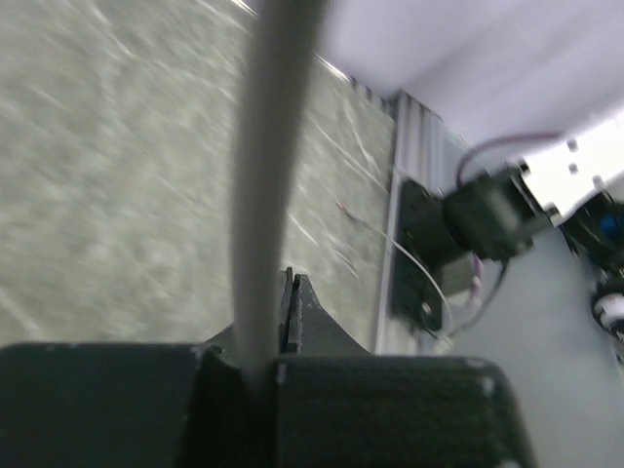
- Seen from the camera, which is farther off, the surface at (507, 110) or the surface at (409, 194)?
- The surface at (507, 110)
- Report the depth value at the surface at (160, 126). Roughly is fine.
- Approximately 35cm
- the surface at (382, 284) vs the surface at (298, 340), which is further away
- The surface at (382, 284)
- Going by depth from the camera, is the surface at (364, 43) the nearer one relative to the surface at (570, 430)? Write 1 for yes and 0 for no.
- 0
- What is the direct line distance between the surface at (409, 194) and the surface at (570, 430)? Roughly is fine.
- Approximately 37cm
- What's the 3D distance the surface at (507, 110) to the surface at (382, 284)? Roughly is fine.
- Approximately 40cm
